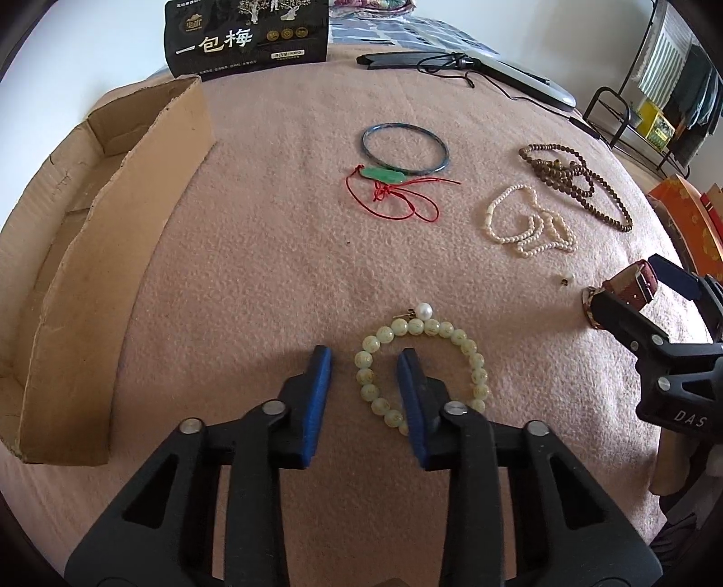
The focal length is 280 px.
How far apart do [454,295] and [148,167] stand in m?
0.177

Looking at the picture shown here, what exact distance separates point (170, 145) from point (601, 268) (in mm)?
310

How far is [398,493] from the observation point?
0.090 metres

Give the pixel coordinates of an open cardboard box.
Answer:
(90, 253)

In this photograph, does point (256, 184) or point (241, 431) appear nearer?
point (241, 431)

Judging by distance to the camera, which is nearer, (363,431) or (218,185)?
(363,431)

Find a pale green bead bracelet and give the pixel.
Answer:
(470, 356)

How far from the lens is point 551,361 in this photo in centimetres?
12.1

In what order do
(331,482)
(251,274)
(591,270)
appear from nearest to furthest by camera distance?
(331,482) → (251,274) → (591,270)

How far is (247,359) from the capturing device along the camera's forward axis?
113mm

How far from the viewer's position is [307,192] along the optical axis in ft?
0.525

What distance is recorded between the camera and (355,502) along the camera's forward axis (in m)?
0.088

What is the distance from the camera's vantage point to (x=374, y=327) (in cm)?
12.4

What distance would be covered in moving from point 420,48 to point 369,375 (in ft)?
2.051

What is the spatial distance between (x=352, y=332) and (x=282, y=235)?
6.5 centimetres

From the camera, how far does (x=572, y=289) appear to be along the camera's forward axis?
14.4 cm

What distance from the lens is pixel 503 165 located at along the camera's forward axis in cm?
19.7

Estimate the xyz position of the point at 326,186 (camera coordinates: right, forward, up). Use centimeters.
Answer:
(-2.2, 16.4, 6.1)

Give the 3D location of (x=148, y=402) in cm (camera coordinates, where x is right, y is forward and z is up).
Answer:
(-10.3, 9.6, -5.7)
